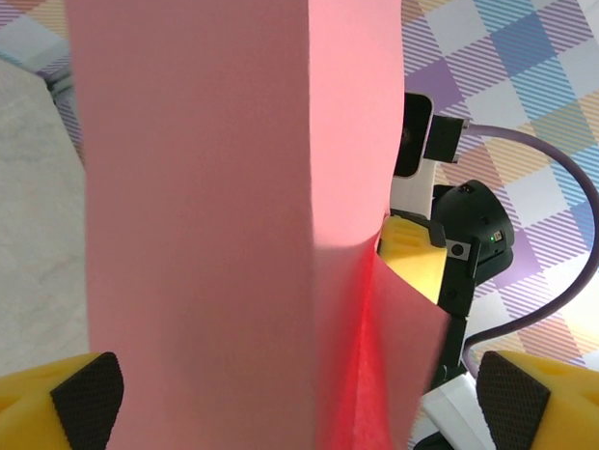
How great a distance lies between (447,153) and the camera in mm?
193

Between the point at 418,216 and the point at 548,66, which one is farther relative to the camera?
the point at 548,66

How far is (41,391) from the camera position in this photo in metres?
0.069

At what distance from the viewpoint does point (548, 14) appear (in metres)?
0.618

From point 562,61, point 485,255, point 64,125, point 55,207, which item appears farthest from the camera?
point 64,125

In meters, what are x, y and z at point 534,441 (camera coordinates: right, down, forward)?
(0.045, 0.042, 0.073)

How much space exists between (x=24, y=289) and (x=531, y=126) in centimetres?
78.5

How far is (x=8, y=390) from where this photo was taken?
0.231 feet

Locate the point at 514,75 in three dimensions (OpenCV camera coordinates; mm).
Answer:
(357, -247, 628)

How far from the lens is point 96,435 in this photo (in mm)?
83

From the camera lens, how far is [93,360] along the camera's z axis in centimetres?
8.2

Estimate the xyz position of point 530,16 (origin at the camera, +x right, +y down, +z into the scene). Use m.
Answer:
(0.377, -0.340, 0.620)

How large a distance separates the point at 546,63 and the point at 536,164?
16.5 cm

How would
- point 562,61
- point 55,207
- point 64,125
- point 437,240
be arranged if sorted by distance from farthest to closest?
1. point 64,125
2. point 562,61
3. point 55,207
4. point 437,240

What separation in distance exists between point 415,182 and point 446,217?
2.92 inches

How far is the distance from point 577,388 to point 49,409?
97 mm

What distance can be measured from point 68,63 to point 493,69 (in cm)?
78.3

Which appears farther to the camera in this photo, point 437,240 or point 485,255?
point 485,255

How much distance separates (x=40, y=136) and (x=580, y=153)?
894mm

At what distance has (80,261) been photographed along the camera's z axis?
57.1cm

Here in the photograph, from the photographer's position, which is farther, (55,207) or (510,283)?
(510,283)

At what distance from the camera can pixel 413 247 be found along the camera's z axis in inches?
5.39

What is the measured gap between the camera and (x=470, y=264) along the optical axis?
0.200 metres
